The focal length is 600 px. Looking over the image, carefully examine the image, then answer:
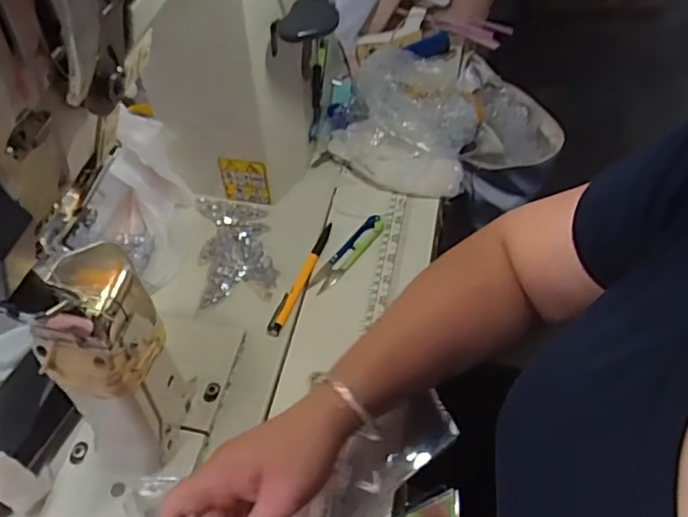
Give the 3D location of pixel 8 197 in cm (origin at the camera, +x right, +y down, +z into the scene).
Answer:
(-12.9, -2.3, 23.3)

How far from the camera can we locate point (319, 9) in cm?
51.1

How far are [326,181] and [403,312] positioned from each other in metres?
0.28

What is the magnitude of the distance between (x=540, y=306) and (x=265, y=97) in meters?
0.32

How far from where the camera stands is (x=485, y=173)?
2.262 feet

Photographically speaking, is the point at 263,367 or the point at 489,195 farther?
the point at 489,195

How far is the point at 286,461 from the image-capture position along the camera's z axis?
14.72 inches

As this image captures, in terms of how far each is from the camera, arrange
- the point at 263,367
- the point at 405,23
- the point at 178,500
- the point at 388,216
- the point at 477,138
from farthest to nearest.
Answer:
1. the point at 405,23
2. the point at 477,138
3. the point at 388,216
4. the point at 263,367
5. the point at 178,500

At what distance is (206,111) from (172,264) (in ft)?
0.49

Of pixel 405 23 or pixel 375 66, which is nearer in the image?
pixel 375 66

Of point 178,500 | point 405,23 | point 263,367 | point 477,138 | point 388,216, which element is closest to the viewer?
point 178,500

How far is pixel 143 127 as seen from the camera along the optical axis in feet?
1.74

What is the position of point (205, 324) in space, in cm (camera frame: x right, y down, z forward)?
(-12.6, 6.0, 54.9)

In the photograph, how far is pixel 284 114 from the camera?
0.62m

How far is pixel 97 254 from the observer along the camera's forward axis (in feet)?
1.24

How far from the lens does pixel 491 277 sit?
41.7cm

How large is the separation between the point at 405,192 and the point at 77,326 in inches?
14.63

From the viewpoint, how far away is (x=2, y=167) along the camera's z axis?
0.744 ft

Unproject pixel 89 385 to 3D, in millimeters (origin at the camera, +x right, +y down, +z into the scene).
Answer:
(-158, 79, 374)

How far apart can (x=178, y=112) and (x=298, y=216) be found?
15.8cm

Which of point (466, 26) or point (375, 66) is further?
point (466, 26)

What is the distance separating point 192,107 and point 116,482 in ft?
1.09

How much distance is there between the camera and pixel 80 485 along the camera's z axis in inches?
17.91
